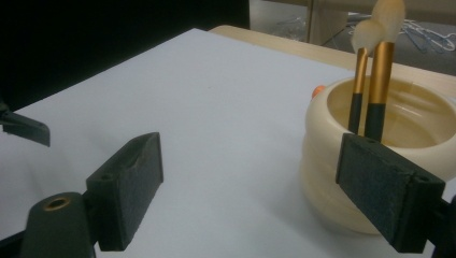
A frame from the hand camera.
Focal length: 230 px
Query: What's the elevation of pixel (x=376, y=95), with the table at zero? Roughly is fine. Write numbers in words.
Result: ninety-six millimetres
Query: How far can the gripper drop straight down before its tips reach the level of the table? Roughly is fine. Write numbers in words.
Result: one hundred twenty-nine millimetres
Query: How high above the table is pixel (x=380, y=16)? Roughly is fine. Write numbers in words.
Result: one hundred forty-three millimetres
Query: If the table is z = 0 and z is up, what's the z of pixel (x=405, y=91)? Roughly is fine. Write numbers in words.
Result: ninety-one millimetres
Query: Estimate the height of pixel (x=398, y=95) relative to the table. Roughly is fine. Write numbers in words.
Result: eighty-six millimetres
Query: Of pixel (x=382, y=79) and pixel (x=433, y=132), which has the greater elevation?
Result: pixel (x=382, y=79)
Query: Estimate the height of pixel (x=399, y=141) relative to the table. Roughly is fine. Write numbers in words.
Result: forty-five millimetres
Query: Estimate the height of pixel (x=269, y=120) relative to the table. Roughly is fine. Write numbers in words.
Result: zero millimetres
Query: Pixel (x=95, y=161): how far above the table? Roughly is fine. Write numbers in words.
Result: zero millimetres
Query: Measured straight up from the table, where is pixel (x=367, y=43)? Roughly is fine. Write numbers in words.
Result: one hundred twenty-six millimetres
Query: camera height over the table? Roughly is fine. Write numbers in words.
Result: two hundred twelve millimetres
